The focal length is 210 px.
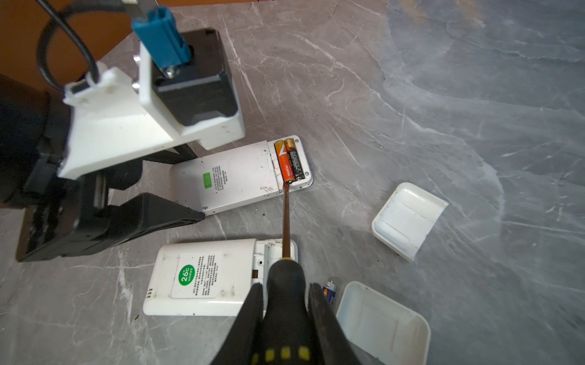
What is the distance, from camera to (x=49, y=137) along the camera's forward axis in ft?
0.315

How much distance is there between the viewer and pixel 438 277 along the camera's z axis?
15.1 centimetres

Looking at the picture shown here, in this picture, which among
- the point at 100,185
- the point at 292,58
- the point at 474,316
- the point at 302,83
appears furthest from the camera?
the point at 292,58

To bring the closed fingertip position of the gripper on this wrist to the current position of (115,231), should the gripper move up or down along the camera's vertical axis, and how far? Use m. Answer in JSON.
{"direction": "up", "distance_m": 0.020}

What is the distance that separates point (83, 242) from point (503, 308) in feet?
0.850

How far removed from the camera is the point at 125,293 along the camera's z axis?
7.59 inches

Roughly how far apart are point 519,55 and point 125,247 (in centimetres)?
48.7

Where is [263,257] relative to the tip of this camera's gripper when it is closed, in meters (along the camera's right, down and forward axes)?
(-0.017, 0.012, 0.074)

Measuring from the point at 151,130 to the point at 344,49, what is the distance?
0.306 meters

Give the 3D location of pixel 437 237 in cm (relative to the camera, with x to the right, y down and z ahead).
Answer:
(12.2, 4.6, 16.4)

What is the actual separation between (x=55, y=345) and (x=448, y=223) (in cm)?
35.5

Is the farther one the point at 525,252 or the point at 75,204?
the point at 525,252

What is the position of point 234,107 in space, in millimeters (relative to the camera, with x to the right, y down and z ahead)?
(-25, -32, 101)

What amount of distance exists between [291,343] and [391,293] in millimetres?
124

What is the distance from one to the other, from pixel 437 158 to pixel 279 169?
0.499 ft

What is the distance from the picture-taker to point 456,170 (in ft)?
0.615

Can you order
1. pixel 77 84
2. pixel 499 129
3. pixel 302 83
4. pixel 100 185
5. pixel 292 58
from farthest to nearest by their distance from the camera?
pixel 292 58
pixel 302 83
pixel 499 129
pixel 100 185
pixel 77 84

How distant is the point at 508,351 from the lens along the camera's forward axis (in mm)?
126

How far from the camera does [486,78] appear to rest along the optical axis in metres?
0.232

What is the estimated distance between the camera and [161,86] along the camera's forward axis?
0.082 m

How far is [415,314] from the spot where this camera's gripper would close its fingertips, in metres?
0.103

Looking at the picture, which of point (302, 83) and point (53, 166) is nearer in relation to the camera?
point (53, 166)

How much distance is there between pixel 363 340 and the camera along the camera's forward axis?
14.0 centimetres

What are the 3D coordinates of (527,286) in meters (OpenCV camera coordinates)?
(0.164, 0.070, 0.139)

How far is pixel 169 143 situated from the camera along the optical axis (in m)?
0.104

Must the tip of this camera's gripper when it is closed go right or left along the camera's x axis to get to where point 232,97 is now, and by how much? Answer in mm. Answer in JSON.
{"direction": "left", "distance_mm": 24}

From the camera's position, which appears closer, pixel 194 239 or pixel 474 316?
pixel 474 316
